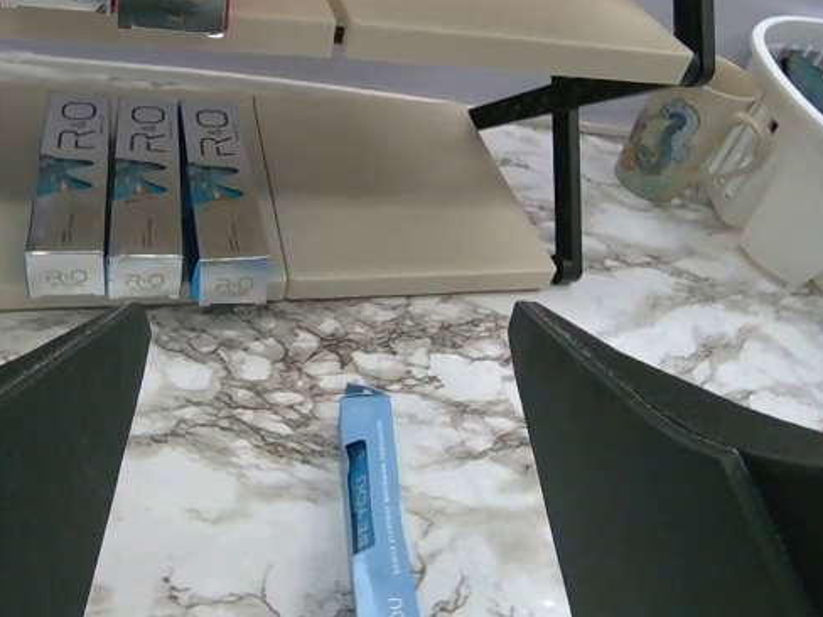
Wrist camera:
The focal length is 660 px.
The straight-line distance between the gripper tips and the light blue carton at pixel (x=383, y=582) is 25 centimeters.
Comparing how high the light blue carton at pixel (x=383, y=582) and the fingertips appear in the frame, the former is lower.
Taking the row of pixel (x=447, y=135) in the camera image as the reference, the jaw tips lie below it.
